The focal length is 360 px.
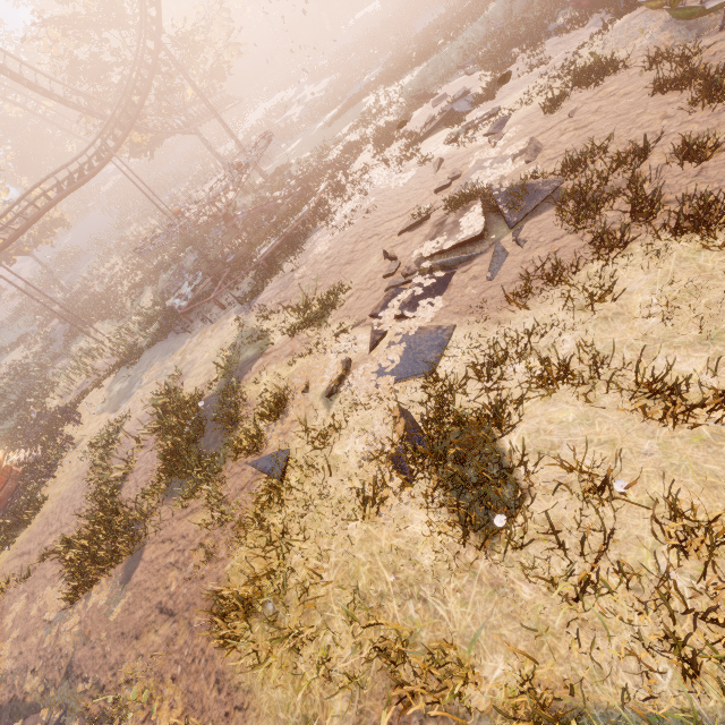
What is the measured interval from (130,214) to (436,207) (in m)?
52.6

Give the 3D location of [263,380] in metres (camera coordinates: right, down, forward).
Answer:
(-2.94, 0.52, 10.76)

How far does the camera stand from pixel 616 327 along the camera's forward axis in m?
5.71

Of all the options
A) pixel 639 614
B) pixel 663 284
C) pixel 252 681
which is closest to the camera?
pixel 639 614

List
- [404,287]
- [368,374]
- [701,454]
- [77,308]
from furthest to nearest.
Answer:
[77,308], [404,287], [368,374], [701,454]

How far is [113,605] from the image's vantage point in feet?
26.3

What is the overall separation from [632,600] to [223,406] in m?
10.1

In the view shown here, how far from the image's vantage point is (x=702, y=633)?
288 centimetres

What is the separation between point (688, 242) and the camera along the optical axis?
19.4 ft

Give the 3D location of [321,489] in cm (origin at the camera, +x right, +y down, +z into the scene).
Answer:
(-76, 233, 663)

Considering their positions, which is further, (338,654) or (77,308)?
(77,308)

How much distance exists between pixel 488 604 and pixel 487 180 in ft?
36.7

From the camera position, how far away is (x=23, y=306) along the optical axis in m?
47.5

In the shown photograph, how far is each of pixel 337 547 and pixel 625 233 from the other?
7.39 metres

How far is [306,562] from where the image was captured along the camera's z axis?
539cm

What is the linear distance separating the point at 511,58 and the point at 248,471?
21303 millimetres

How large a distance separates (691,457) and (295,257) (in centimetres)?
1490

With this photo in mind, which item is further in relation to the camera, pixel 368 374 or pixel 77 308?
pixel 77 308

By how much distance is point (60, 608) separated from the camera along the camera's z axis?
9164 mm

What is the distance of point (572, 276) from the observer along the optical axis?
22.5ft

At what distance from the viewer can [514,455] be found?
5.01m

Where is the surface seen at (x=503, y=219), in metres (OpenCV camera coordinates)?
(3.66, -3.72, 9.40)

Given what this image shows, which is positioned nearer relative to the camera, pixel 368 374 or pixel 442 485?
pixel 442 485
